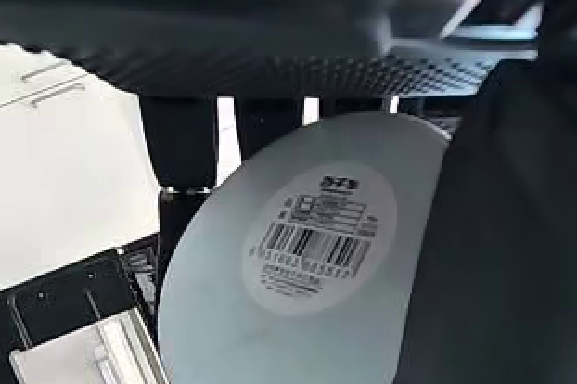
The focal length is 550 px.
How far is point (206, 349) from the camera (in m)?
0.098
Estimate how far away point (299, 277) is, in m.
0.094
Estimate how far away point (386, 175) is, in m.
0.095
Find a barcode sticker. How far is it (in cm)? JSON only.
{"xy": [320, 242], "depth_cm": 9.4}
